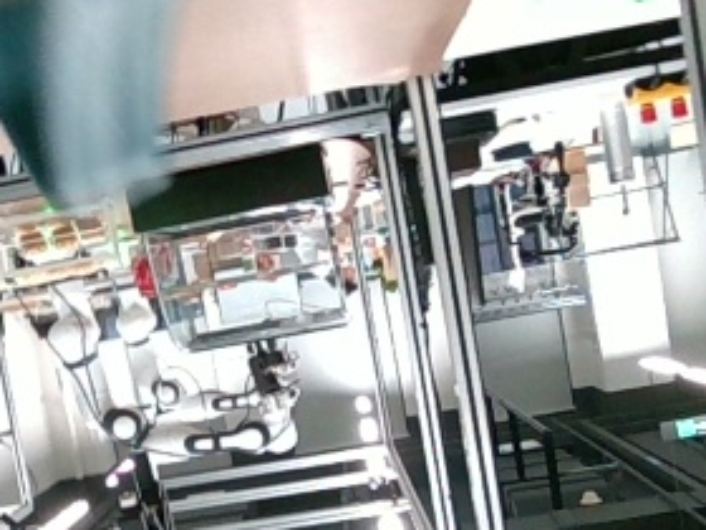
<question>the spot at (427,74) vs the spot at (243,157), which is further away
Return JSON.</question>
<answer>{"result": "spot at (243,157)"}</answer>
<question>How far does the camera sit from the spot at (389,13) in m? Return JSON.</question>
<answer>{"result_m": 1.31}</answer>
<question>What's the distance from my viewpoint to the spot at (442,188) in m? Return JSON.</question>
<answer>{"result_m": 1.73}</answer>
